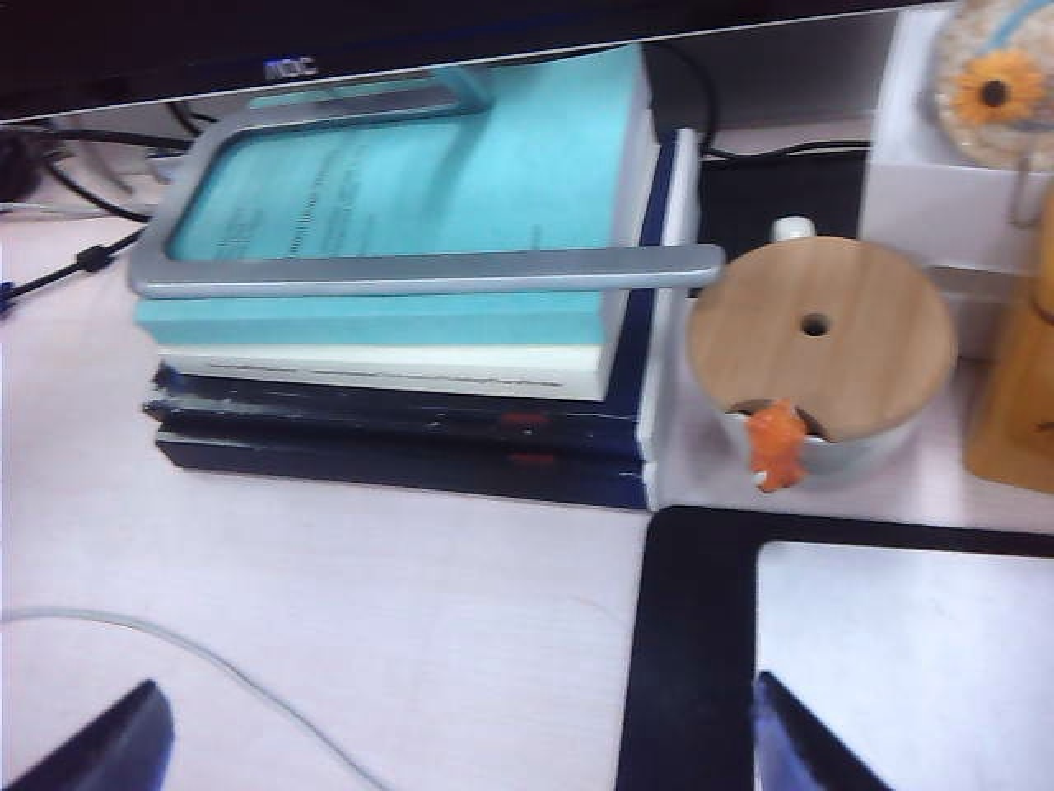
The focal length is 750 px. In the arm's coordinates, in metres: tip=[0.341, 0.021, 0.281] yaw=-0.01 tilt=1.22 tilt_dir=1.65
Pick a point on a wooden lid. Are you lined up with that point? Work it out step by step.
Wooden lid: at (819, 338)
Spot straight below the gripper: below the image
Offset right in the image ≈ 0.085 m
Offset up in the image ≈ 0.179 m
Image right, in the arm's axes = (cos(yaw), sin(yaw)) = (cos(-0.01), sin(-0.01)) = (1.000, -0.010)
Image up, in the arm's axes = (-sin(yaw), cos(yaw)) = (0.010, 1.000)
Move = offset right * image right + offset up * image up = 0.085 * (1.000, -0.010) + 0.179 * (0.010, 1.000) = (0.087, 0.178) m
Goal = tip + move = (0.341, 0.021) + (0.087, 0.178) = (0.428, 0.199) m
Length of the move = sqrt(0.087^2 + 0.178^2) = 0.198 m
Lined up (within 0.02 m)? 0.198 >= 0.02, so no
